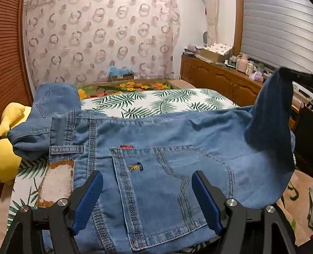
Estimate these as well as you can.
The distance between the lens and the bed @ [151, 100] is 43.9 centimeters.
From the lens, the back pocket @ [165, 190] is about 17.1 centimeters away.
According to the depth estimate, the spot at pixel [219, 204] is 6.9 centimeters from the camera.
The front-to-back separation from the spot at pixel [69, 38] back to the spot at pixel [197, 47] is 47.5 centimeters.
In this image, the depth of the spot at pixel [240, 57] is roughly 145.8 centimeters.
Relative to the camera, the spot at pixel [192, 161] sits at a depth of 21.6 centimeters.
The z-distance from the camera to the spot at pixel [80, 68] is 166.4 centimeters.
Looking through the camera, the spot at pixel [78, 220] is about 5.9 centimeters away.
